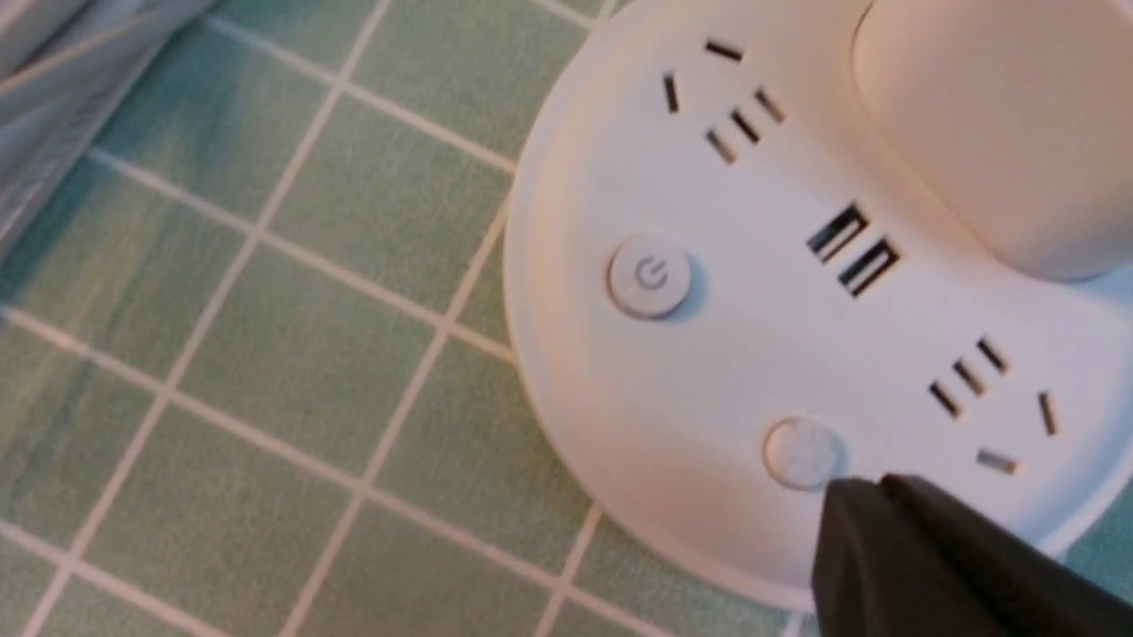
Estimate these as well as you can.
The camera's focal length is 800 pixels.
**Question:** what depth is the power button at
Roughly is fine.
**Answer:** about 6 inches

